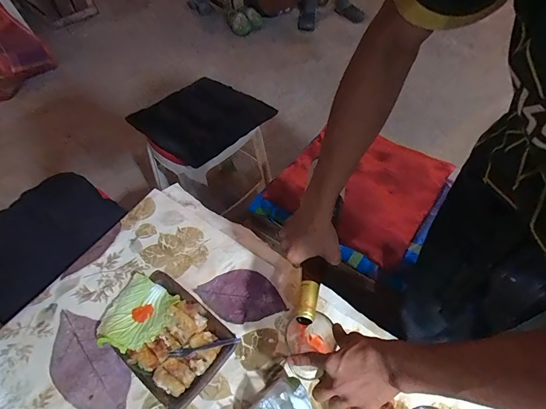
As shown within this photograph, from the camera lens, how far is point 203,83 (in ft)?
3.967

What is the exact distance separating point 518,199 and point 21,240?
976 millimetres

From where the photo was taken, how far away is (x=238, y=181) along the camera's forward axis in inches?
62.28

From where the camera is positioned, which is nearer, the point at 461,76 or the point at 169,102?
the point at 169,102

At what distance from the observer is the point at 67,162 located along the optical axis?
171.4 cm

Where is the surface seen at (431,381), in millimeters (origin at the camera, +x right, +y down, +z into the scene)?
(149, 166, 325)

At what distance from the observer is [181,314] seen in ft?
1.994

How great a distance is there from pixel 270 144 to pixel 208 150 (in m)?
0.988

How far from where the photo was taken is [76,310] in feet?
2.159

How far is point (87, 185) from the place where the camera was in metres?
0.912

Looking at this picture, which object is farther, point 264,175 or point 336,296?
point 264,175

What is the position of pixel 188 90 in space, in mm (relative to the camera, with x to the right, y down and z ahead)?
(-289, -386, 1169)

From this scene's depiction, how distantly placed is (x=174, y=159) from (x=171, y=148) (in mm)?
85

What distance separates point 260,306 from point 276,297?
36 millimetres

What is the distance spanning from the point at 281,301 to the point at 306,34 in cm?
227.7

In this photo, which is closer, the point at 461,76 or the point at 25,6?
the point at 461,76

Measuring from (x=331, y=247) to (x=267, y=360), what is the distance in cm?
24.4

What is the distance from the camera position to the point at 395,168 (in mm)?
903

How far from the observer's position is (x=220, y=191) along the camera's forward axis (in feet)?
5.012

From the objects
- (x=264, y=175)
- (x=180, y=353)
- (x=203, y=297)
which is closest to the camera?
(x=180, y=353)

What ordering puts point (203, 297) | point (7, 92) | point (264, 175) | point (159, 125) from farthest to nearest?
1. point (7, 92)
2. point (264, 175)
3. point (159, 125)
4. point (203, 297)

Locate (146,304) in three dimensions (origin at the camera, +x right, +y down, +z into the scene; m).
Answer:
(-0.244, 0.191, 0.647)

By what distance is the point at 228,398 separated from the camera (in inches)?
22.13
